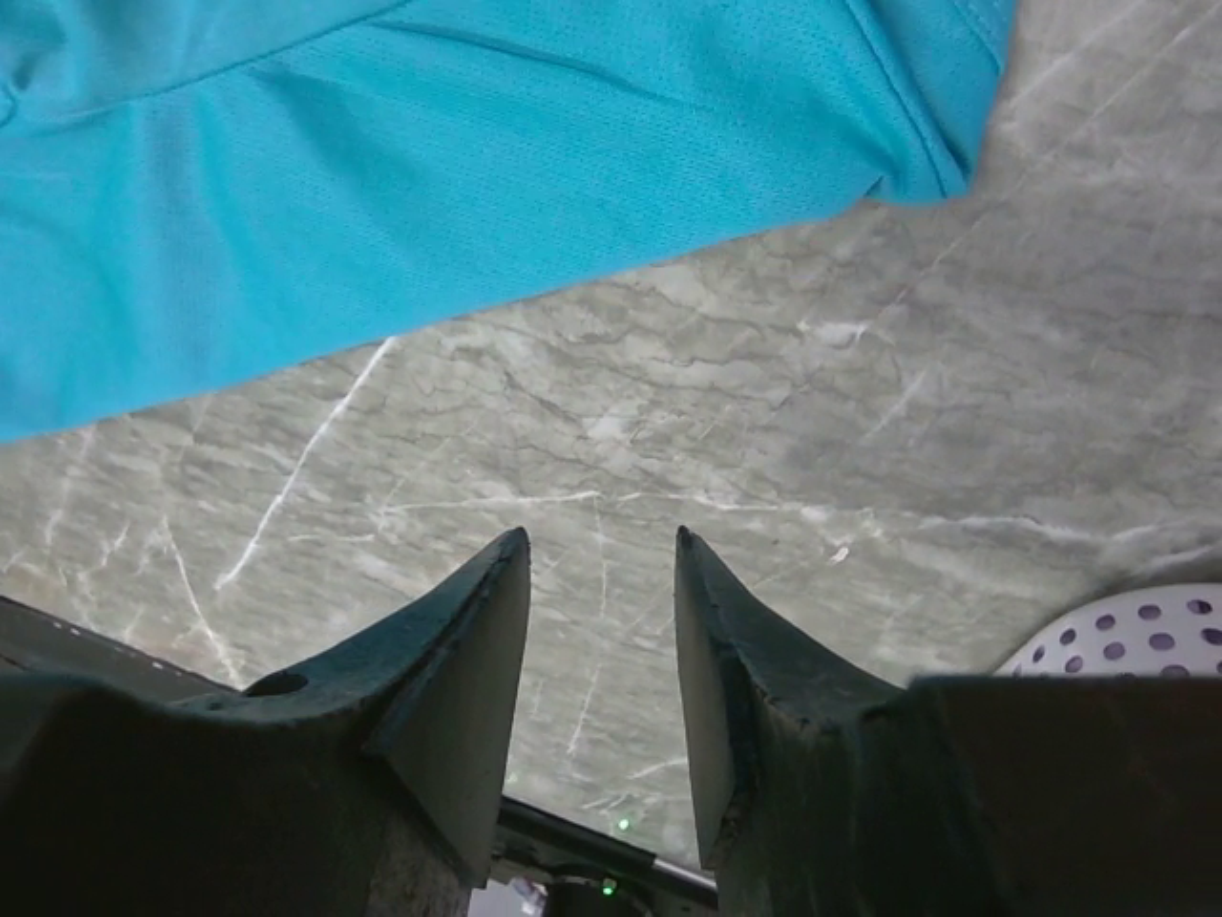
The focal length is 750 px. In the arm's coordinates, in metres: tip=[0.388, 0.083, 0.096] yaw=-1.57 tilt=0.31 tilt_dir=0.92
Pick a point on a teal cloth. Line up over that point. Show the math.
Teal cloth: pixel (249, 190)
Spot straight below the gripper: (681, 339)
Gap right in the picture ≈ -0.122 m
Gap up in the picture ≈ 0.035 m
Picture right, in the arm's axes = (cos(yaw), sin(yaw)) = (cos(-1.57), sin(-1.57)) = (0.001, -1.000)
Picture up, in the arm's axes = (-sin(yaw), cos(yaw)) = (1.000, 0.001)
Move = gap right * picture right + gap up * picture up = -0.122 * (0.001, -1.000) + 0.035 * (1.000, 0.001) = (0.035, 0.122) m
Goal = tip + move = (0.388, 0.083) + (0.035, 0.122) = (0.423, 0.205) m
Length of the move = sqrt(0.035^2 + 0.122^2) = 0.127 m
Lined up to begin with (within 0.02 m)? 0.127 >= 0.02, so no
